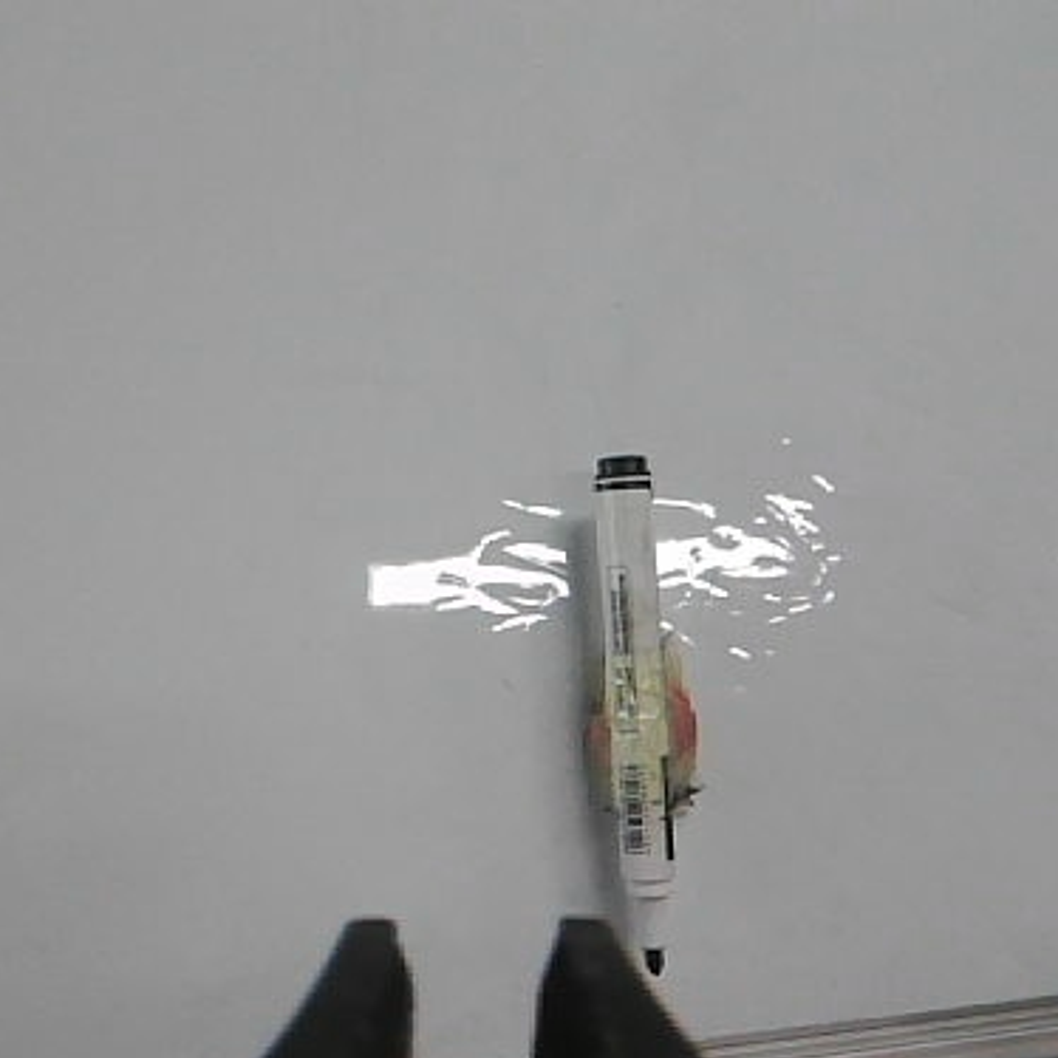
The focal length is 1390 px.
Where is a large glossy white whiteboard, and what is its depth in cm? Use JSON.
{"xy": [83, 513], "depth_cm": 36.6}
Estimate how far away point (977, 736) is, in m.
0.397
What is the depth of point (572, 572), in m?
0.382
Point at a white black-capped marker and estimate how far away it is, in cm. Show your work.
Position in the image: (632, 711)
Edges: (622, 456), (650, 970)
Size in pixels = √((650 - 622)² + (970 - 456)²) = 515 px
Real size ≈ 13.5 cm
Depth = focal length · real size / size in pixels = 1390 · 13.5 / 515 = 36.4 cm
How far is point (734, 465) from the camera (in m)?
0.390
